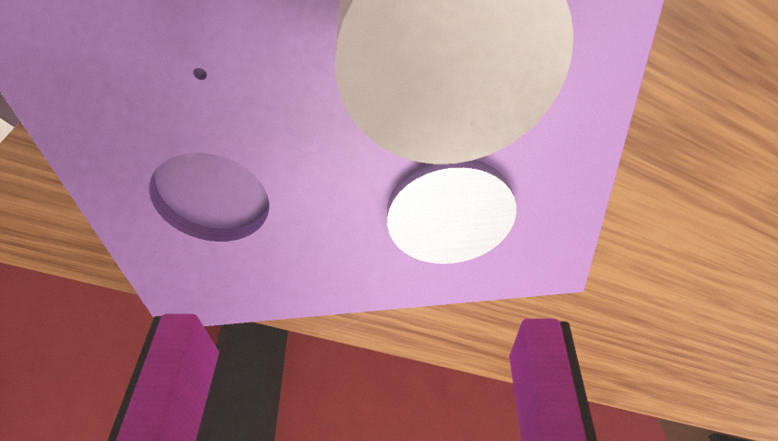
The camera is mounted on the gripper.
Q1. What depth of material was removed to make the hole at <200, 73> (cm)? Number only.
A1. 0.3

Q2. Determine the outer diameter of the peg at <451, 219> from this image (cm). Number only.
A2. 5.2

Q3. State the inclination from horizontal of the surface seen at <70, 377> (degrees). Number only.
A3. 90

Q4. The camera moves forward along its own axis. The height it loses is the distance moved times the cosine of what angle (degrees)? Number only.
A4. 43

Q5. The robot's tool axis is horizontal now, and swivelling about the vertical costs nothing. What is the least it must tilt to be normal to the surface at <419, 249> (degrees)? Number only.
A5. 90

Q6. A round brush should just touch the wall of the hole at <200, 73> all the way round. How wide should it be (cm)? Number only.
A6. 0.4

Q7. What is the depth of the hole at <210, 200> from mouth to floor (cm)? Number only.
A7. 0.8

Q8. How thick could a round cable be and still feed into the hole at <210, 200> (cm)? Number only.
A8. 4.6

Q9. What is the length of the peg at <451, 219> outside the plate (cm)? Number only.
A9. 0.6

